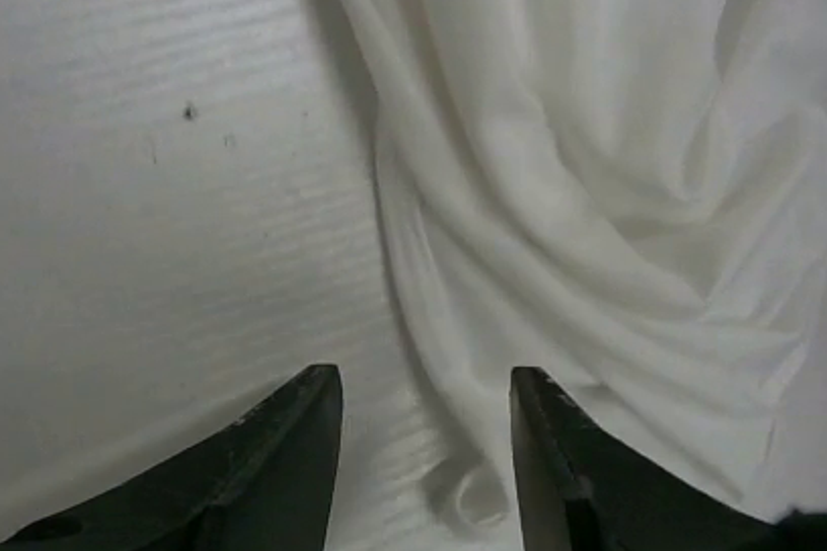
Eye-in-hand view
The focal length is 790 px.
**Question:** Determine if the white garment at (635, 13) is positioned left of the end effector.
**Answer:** No

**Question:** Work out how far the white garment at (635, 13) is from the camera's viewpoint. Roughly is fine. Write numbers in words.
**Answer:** Seventeen centimetres

